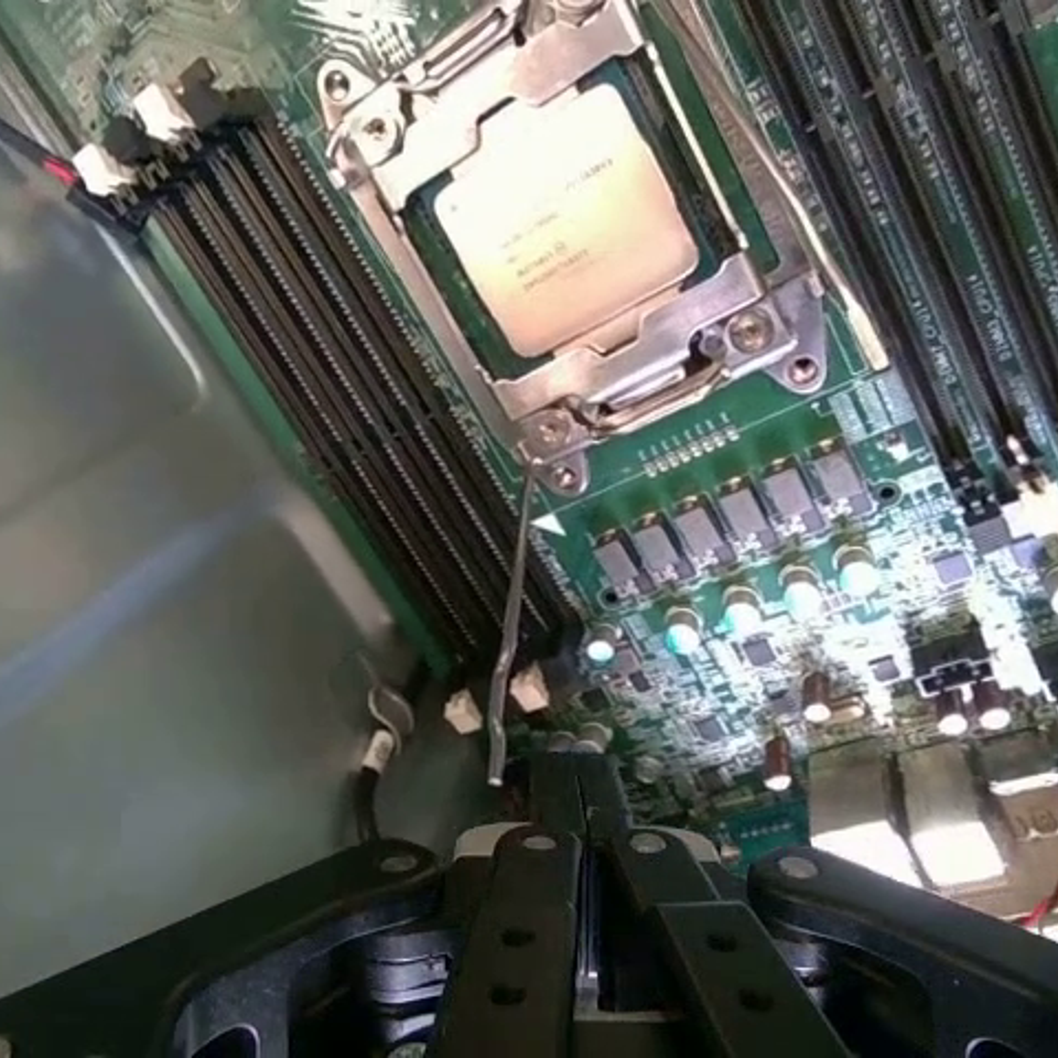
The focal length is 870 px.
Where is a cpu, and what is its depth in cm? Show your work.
Position in the image: (554, 221)
Opposite edges: (464, 266), (656, 158)
Size in pixels = √((656 − 464)² + (266 − 158)²) = 220 px
Physical size ≈ 4.3 cm
Distance = focal length × physical size / size in pixels = 870 × 4.3 / 220 = 17.0 cm
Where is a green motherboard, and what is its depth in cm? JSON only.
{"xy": [862, 441], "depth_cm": 17.9}
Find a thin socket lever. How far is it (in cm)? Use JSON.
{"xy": [510, 629], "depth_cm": 20.6}
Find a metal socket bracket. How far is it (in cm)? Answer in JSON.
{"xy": [686, 364], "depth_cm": 17.9}
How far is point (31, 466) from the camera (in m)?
0.162
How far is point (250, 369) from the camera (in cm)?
21.2
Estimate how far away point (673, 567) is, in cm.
20.4
